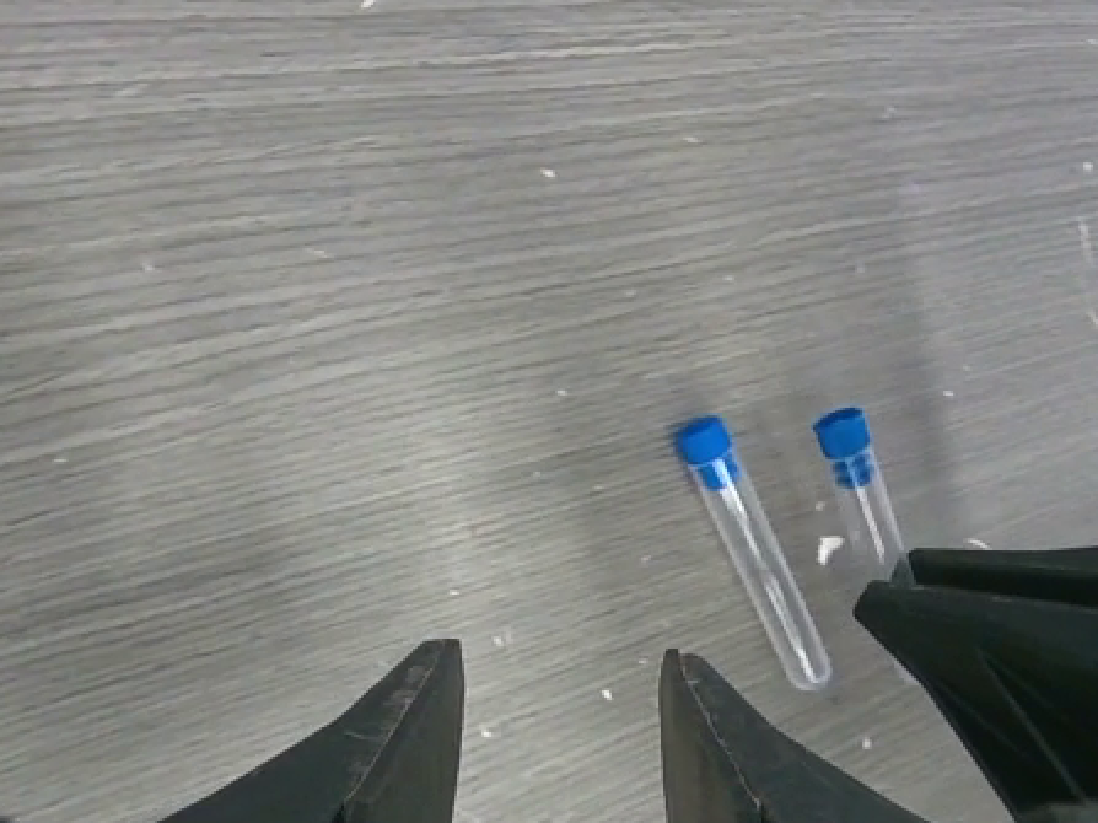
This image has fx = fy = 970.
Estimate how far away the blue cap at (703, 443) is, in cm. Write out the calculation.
Actual size ≈ 1.9 cm
Edge pixels: (692, 420), (723, 482)
Size in the image = √((723 - 692)² + (482 - 420)²) = 69 px
Distance = focal length × actual size / size in the image = 970 × 1.9 / 69 = 26.7 cm
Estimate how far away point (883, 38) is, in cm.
28.1
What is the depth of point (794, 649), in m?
0.276
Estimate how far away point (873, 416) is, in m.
0.288
